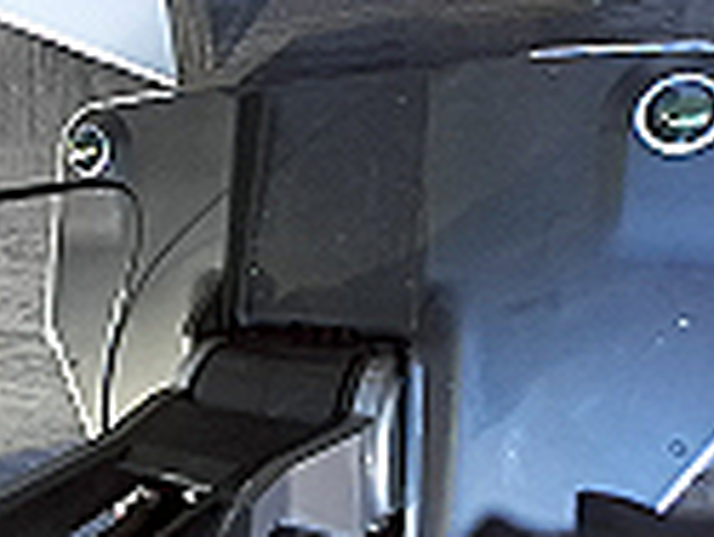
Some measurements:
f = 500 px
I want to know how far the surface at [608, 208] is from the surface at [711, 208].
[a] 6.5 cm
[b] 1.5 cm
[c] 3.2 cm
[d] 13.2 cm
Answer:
a
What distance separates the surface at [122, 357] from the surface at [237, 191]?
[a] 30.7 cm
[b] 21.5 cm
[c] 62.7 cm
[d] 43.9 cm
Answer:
b
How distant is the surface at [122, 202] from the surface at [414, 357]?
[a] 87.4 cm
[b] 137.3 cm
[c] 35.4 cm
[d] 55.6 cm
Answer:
c
